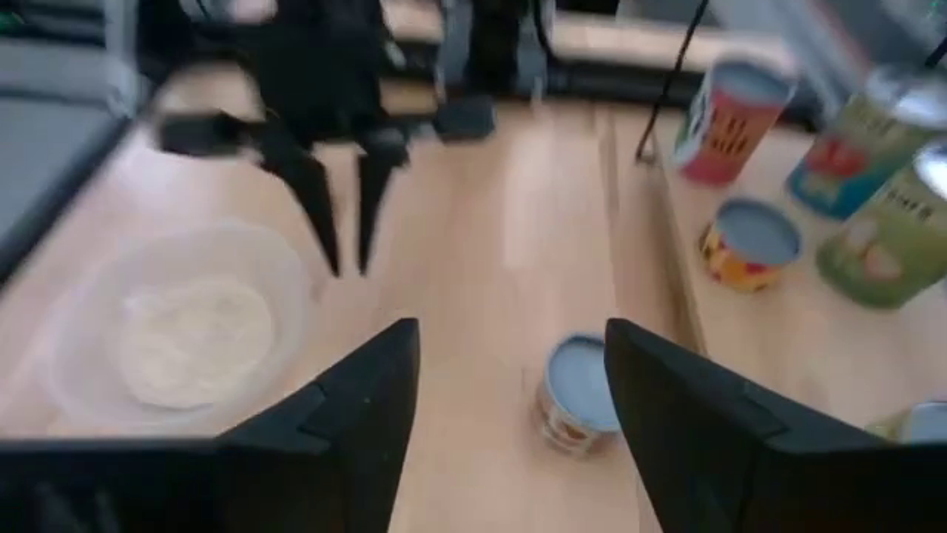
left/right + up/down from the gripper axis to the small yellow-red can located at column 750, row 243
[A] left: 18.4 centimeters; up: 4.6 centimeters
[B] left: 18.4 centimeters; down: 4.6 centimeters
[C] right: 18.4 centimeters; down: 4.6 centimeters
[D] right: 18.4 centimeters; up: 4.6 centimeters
[C]
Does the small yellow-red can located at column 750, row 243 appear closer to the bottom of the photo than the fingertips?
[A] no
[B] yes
[A]
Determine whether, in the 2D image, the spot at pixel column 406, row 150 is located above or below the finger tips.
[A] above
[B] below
[A]
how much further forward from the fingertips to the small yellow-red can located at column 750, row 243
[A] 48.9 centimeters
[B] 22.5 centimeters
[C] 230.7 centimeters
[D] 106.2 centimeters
[B]
